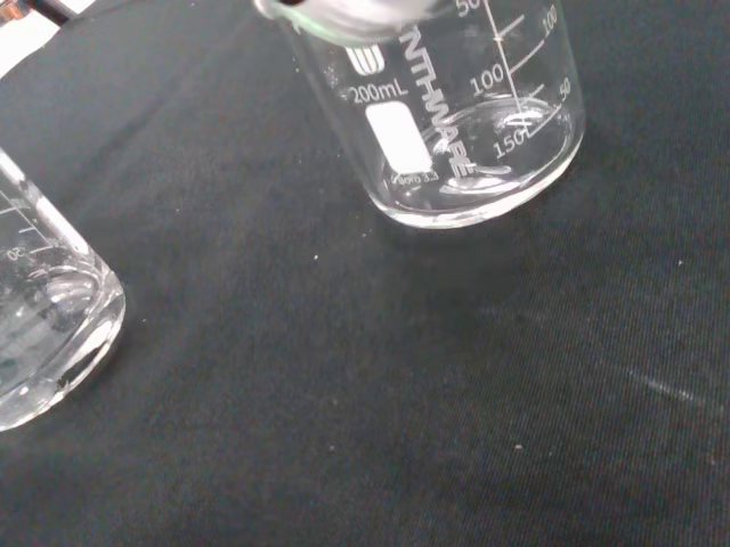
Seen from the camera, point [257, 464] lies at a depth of 155 mm.
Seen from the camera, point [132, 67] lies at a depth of 416 mm.
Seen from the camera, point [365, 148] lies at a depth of 176 mm.
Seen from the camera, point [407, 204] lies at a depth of 183 mm.
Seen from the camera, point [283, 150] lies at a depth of 260 mm.
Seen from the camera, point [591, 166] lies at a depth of 182 mm.
